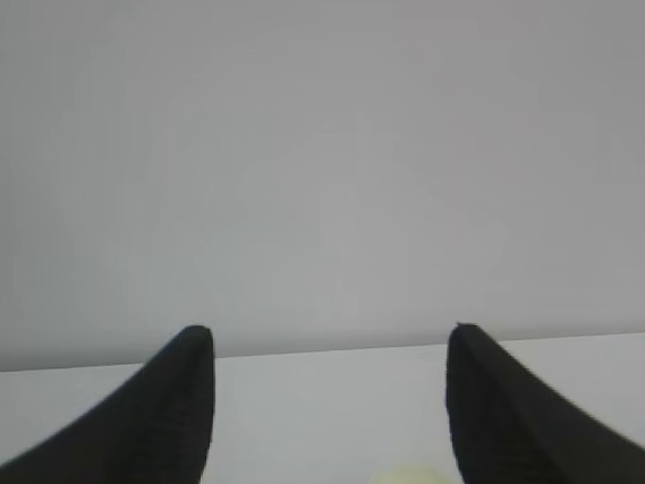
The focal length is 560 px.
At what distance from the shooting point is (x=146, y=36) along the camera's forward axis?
495 millimetres

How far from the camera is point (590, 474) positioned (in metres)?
0.069

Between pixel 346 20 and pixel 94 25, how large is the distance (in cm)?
22.3

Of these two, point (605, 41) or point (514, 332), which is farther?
point (514, 332)

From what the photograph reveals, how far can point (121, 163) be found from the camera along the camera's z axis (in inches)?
21.91

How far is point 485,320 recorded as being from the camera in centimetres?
72.2

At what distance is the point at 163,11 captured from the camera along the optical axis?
48.6 cm

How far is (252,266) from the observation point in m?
0.640

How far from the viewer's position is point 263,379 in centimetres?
65.0

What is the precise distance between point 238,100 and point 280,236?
6.35 inches

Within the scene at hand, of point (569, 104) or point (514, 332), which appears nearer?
point (569, 104)

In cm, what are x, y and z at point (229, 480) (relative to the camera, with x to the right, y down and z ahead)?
(-8.6, 21.9, 52.8)

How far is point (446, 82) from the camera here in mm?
549

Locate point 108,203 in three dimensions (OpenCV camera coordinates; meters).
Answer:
(-0.222, -0.040, 0.577)

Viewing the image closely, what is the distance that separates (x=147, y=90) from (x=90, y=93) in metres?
0.053

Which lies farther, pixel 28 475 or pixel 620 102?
pixel 620 102

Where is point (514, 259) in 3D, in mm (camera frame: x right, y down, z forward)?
(231, 20, 676)

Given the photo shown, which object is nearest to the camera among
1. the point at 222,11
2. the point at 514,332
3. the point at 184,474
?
the point at 184,474

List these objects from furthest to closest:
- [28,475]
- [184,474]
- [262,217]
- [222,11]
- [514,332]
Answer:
[514,332] → [262,217] → [222,11] → [184,474] → [28,475]

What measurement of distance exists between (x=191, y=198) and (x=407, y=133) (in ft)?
0.776

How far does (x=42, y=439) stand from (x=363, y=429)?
31.9cm

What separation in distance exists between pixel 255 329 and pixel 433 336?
22.9 cm

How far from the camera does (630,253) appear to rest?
0.691 metres
